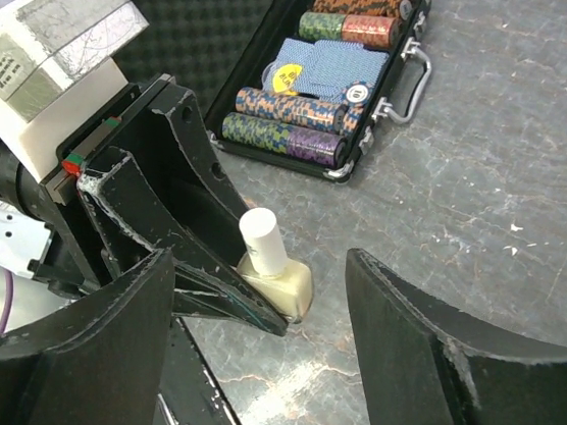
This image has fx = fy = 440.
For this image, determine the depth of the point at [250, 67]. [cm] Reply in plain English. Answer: The camera is separated from the point at [250, 67] by 63.7 cm.
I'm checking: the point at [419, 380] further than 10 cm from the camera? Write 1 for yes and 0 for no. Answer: 0
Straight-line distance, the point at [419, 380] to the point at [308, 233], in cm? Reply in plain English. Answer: The distance from the point at [419, 380] to the point at [308, 233] is 45.6 cm.
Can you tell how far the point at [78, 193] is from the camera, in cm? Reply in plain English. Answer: In this image, the depth of the point at [78, 193] is roughly 16.8 cm.
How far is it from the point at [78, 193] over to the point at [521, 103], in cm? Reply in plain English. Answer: The estimated distance from the point at [521, 103] to the point at [78, 193] is 50.7 cm.
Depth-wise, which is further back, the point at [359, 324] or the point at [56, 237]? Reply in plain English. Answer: Of the point at [359, 324] and the point at [56, 237], the camera is farther from the point at [56, 237].
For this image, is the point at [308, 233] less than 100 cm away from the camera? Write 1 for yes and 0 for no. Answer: 1
